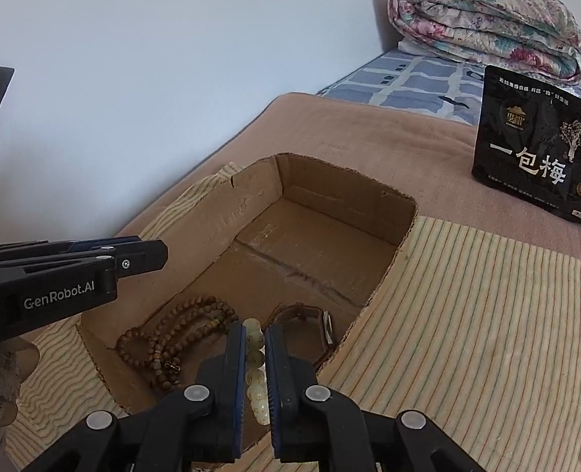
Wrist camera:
Q1. Can you tell me which is farther away, the spot at x=224, y=169 or the spot at x=422, y=82?
A1. spot at x=422, y=82

Q2. Of the two, the spot at x=81, y=31 and the spot at x=427, y=83, which one is farther back?
A2. spot at x=427, y=83

Q3. What distance separates the spot at x=420, y=295 from the spot at x=224, y=169? In inches, please. Digits only.
A3. 12.4

Q4. Tell me how much more distant the spot at x=221, y=60 is than the spot at x=79, y=170. In inches, please. Digits only.
A4. 5.0

Q5. Give the depth of the spot at x=420, y=295 relative to the camera. In inches, please. Digits only.
A5. 10.1

Q6. The spot at x=79, y=170 and the spot at x=81, y=31: distance? In inches, please. Digits only.
A6. 7.3

